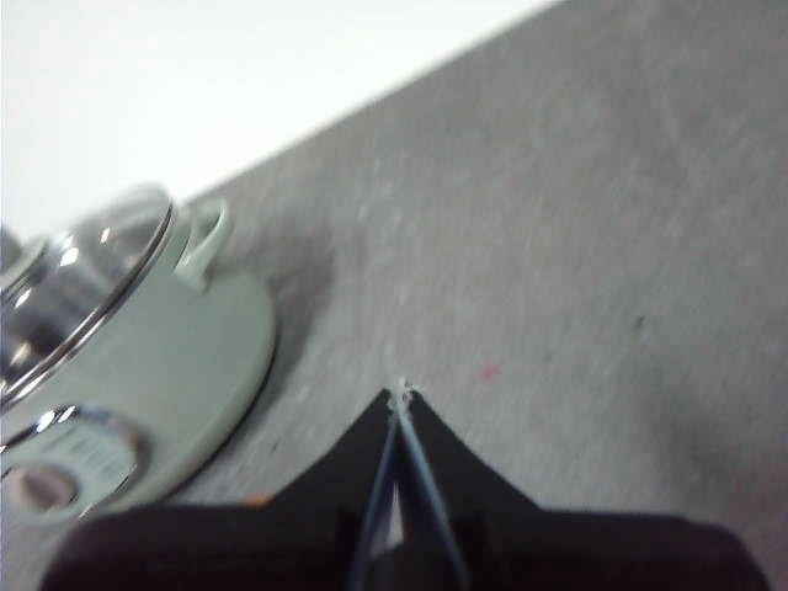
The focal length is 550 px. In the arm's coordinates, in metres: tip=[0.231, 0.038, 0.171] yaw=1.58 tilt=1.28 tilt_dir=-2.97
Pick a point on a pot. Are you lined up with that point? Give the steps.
Pot: at (136, 369)
Going straight down, the gripper lands: below the image
Gap right in the image ≈ -0.218 m
Gap up in the image ≈ 0.146 m
Image right, in the arm's axes = (cos(yaw), sin(yaw)) = (cos(1.58), sin(1.58)) = (-0.009, 1.000)
Image up, in the arm's axes = (-sin(yaw), cos(yaw)) = (-1.000, -0.009)
Move = gap right × image right + gap up × image up = -0.218 × (-0.009, 1.000) + 0.146 × (-1.000, -0.009) = (-0.144, -0.219) m
Target = tip + move = (0.231, 0.038) + (-0.144, -0.219) = (0.087, -0.181) m
Length of the move = √((-0.144)² + (-0.219)²) = 0.262 m
Lined up (within 0.02 m)? 0.262 ≥ 0.02, so no
